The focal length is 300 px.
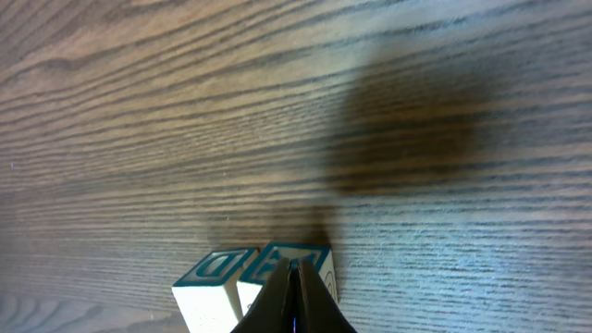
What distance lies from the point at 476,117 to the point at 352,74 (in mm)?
42

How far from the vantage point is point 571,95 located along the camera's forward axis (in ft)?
0.276

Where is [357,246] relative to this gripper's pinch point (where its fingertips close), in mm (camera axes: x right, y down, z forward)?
(26, -2, 28)

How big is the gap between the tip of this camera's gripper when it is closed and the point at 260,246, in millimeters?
49

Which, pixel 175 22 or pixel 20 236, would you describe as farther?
pixel 20 236

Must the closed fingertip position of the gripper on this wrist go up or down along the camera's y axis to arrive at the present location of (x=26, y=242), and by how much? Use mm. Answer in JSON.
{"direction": "down", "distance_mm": 24}

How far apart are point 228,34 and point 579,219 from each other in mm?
135

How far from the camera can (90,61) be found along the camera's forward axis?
14.9 cm

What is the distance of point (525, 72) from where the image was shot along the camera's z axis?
86 mm

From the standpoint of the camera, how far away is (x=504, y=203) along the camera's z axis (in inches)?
3.86

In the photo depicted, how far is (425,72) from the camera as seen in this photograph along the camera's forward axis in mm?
96

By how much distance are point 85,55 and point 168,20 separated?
0.057 metres

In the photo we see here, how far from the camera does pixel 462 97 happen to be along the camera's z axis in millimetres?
94

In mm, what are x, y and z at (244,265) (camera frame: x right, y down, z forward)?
(-21, 43, 130)

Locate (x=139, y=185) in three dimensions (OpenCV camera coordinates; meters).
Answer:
(-0.083, 0.011, 0.161)

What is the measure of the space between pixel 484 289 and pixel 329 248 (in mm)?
58

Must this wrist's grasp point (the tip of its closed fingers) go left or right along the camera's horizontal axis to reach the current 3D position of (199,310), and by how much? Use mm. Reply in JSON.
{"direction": "left", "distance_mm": 39}

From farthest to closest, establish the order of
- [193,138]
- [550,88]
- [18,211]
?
[18,211], [193,138], [550,88]

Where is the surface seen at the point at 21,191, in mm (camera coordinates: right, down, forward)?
(-190, 19, 208)

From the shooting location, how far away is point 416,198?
0.108 meters

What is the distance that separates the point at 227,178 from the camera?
0.137 metres

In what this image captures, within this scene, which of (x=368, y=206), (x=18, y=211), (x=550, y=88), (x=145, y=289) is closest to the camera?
(x=550, y=88)

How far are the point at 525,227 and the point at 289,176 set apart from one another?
0.084 m

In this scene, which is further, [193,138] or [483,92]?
[193,138]

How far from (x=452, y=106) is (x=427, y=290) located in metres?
0.071

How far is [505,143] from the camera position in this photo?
0.306 ft
